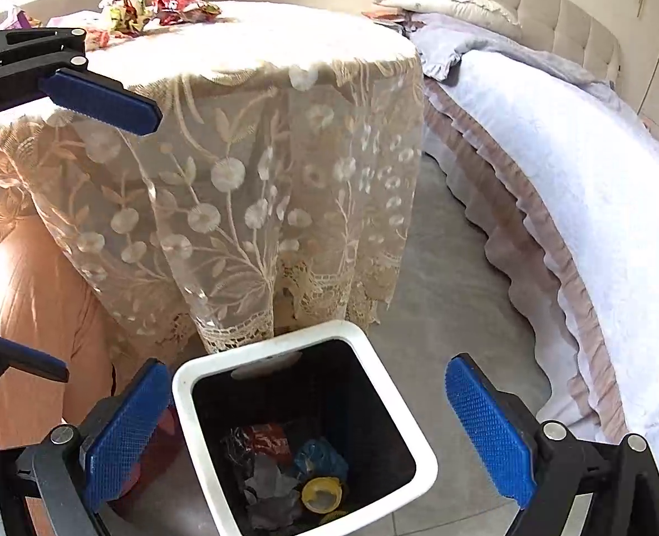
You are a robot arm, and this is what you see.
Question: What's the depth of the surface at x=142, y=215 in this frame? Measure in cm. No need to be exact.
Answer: 24 centimetres.

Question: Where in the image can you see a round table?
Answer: x=254, y=125

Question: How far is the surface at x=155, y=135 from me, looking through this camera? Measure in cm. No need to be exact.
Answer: Roughly 17 centimetres from the viewpoint.

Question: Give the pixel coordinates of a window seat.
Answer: I can't answer that: there isn't a window seat in the photo.

